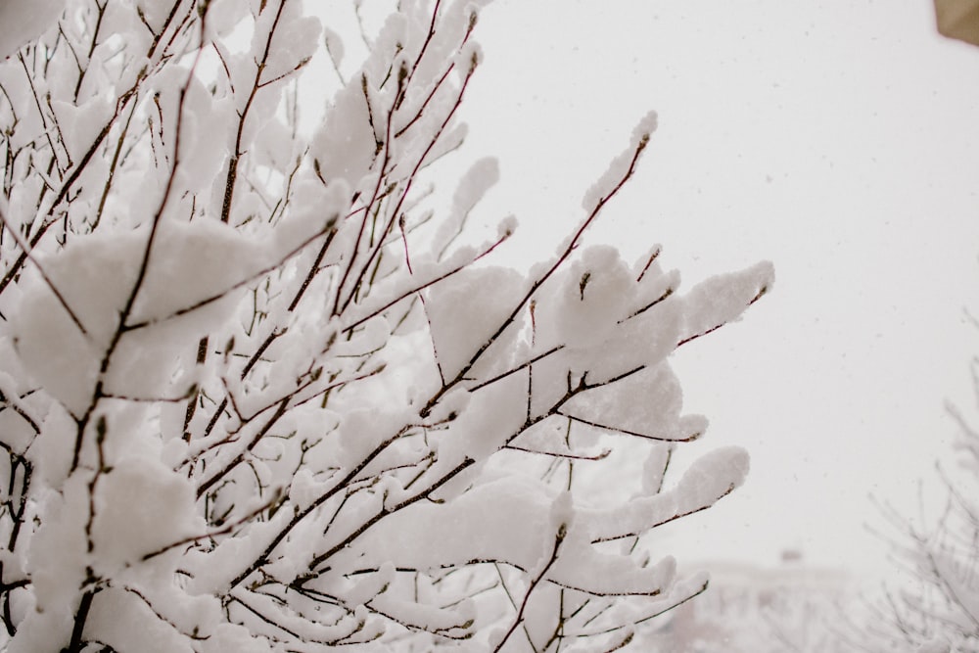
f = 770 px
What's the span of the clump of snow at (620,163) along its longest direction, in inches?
4.3in
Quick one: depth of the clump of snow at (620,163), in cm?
70.5cm
